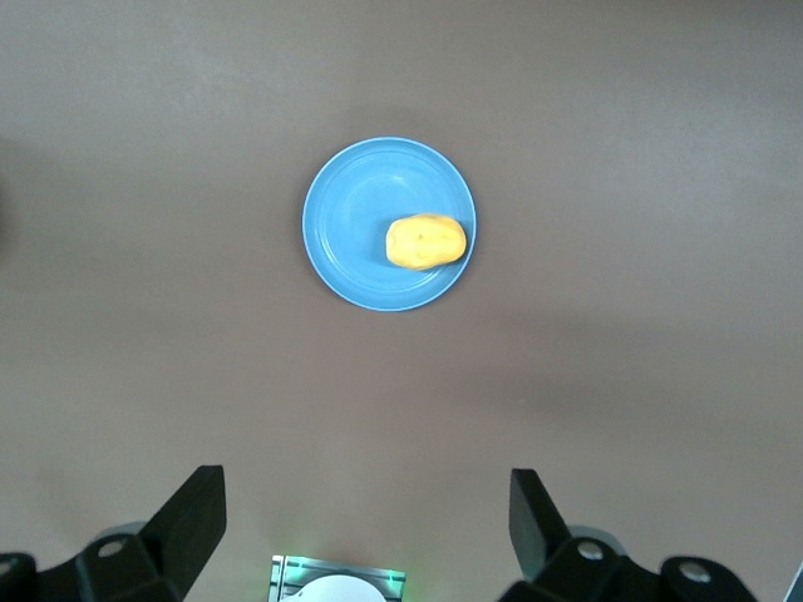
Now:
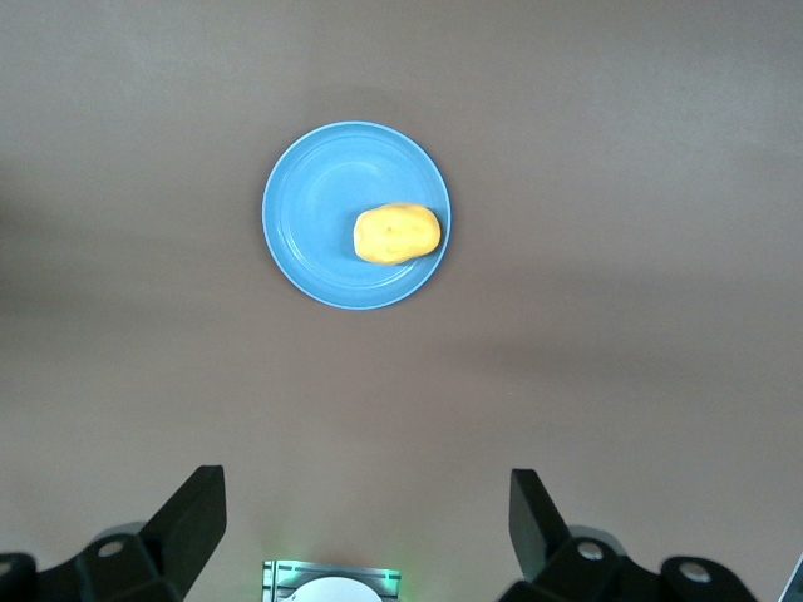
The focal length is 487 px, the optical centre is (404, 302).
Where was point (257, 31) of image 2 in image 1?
[311, 53]
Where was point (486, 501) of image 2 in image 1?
[493, 505]
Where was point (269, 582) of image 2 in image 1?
[276, 578]
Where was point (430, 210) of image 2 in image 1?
[458, 221]
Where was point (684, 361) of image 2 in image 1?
[687, 377]
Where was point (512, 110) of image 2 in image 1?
[536, 136]
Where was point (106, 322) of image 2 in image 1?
[144, 312]
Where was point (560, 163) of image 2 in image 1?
[577, 185]
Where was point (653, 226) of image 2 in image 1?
[660, 247]
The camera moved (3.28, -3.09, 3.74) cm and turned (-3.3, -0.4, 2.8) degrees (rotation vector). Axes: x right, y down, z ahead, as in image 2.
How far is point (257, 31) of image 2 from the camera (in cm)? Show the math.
Same point in image 1: (311, 53)
Lens distortion: small
Without the rotation = (311, 53) rotated by (3.3, 0.4, -2.8) degrees = (299, 22)
Disparity in x = 299 - 257 = 42 px
Pixels from centre = 299 - 404 = -105 px
Depth = (focal length * move right - pixels from centre * move ahead) / disparity = (487 * 3.28 - (-105) * 3.74) / 42 = (1597.36 - (-392.7)) / 42 = 1990.06 / 42 = 47.4 cm
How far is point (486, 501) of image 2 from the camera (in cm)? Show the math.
Same point in image 1: (493, 505)
Lens distortion: small
Without the rotation = (493, 505) rotated by (3.3, 0.4, -2.8) degrees = (503, 469)
Disparity in y = 469 - 501 = -32 px
Pixels from centre = 469 - 302 = 167 px
Depth = (focal length * move down - pixels from centre * move ahead) / disparity = (487 * (-3.09) - 167 * 3.74) / (-32) = (-1504.83 - 624.58) / (-32) = -2129.41 / (-32) = 66.5 cm
